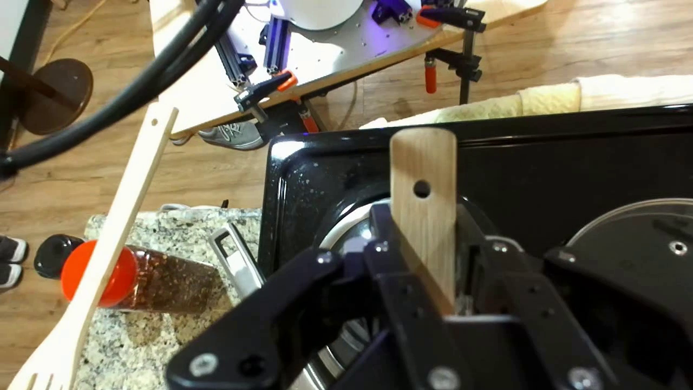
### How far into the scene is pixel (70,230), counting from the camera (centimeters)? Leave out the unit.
158.3

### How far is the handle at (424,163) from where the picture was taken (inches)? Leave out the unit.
6.2

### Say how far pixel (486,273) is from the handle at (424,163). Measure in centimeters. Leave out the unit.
5.0

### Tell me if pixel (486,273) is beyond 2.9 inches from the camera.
yes

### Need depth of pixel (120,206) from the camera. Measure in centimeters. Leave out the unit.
33.4

